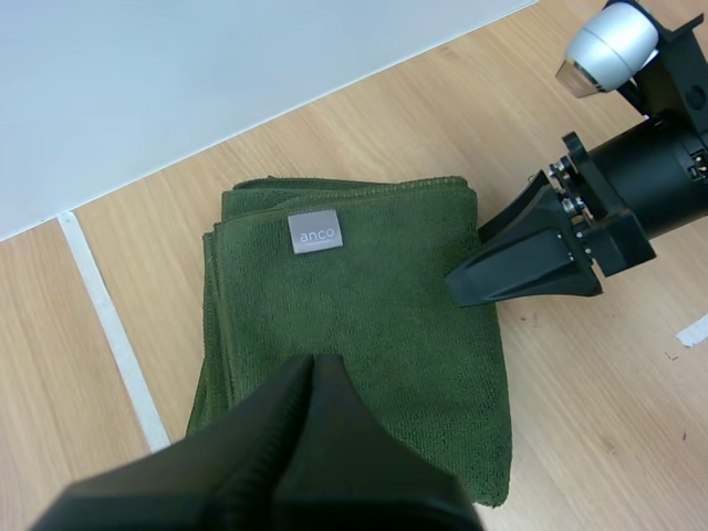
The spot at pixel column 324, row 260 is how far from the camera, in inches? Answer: I'd estimate 10.8 in.
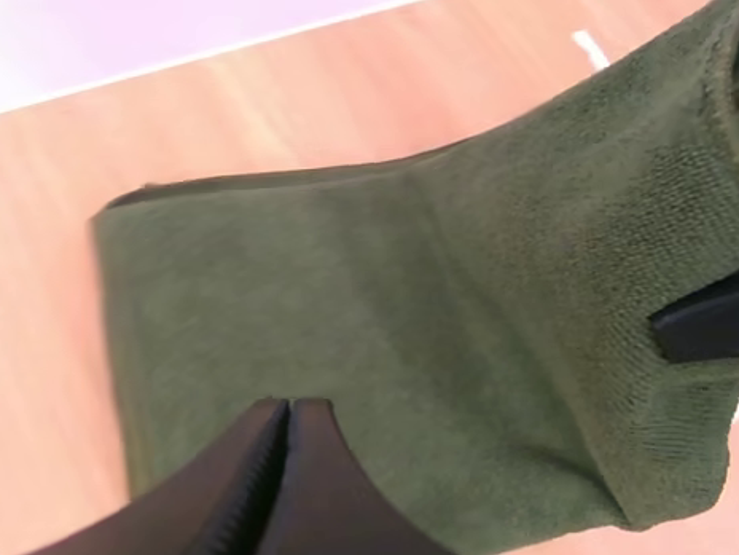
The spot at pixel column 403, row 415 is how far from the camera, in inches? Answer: I'd estimate 11.5 in.
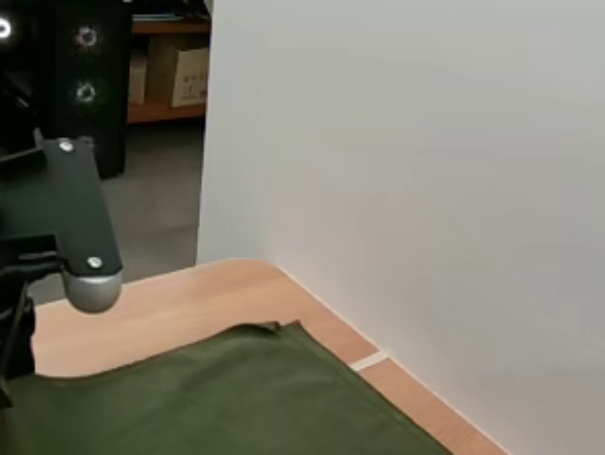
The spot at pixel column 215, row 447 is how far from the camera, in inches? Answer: I'd estimate 25.7 in.
